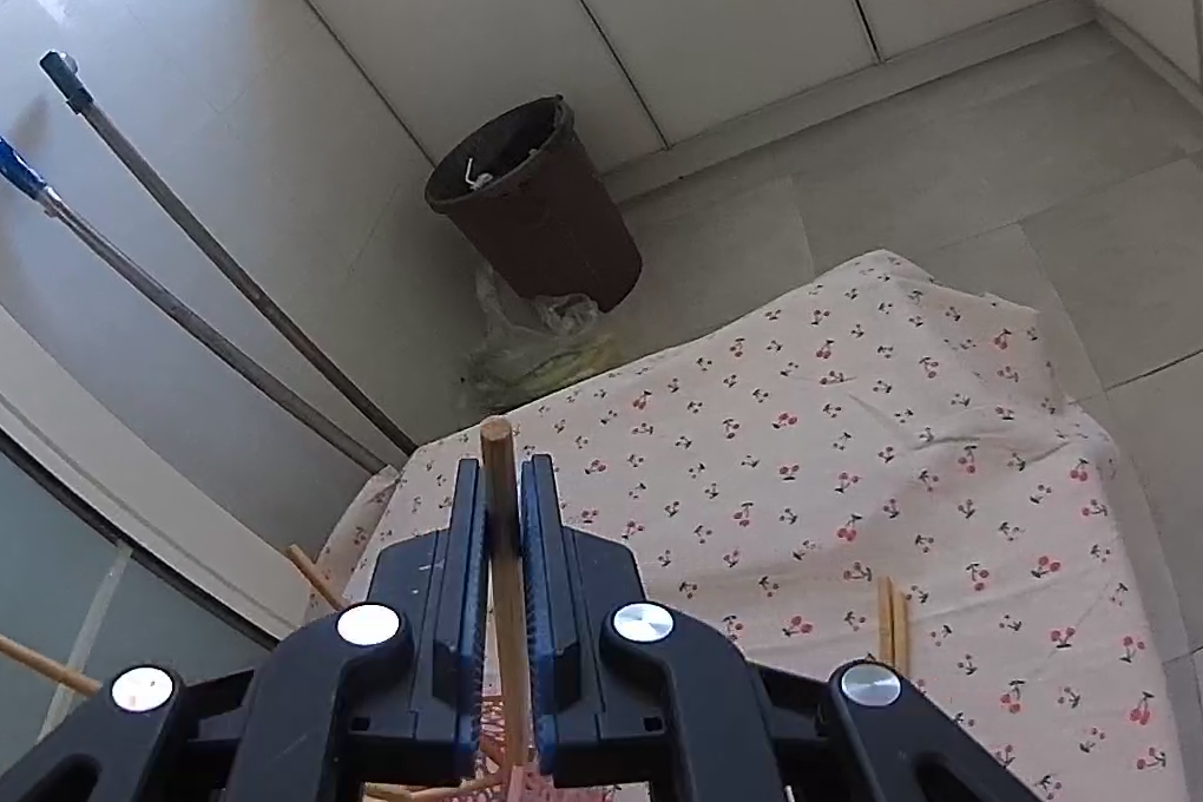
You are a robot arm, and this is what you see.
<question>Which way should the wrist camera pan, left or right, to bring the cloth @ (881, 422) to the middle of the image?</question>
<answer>right</answer>
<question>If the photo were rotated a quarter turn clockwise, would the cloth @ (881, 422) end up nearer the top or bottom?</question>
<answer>bottom</answer>
